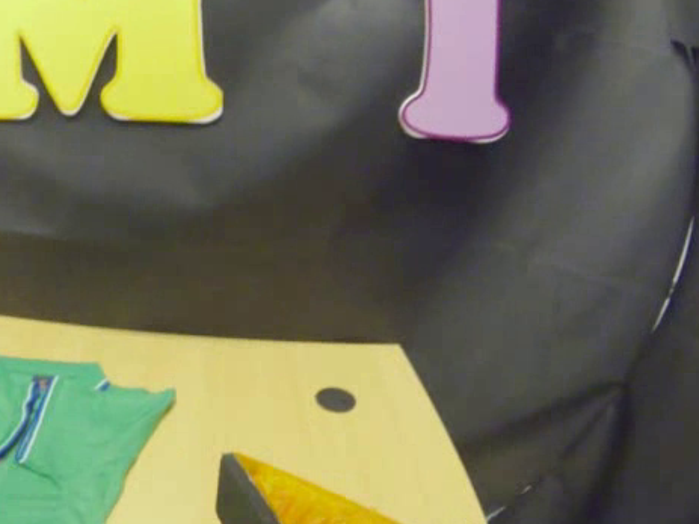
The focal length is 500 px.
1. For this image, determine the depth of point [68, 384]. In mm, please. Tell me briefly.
From the lens, point [68, 384] is about 467 mm away.
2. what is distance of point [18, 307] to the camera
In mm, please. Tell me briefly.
Point [18, 307] has a depth from the camera of 576 mm.
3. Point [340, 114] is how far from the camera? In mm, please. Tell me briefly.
Relative to the camera, point [340, 114] sits at a depth of 552 mm.
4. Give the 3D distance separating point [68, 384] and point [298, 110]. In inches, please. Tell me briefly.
Straight-line distance, point [68, 384] to point [298, 110]: 17.8 in.
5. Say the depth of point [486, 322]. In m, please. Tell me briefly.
Along the camera's viewing axis, point [486, 322] is 0.714 m out.
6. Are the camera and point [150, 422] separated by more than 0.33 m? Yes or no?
Yes
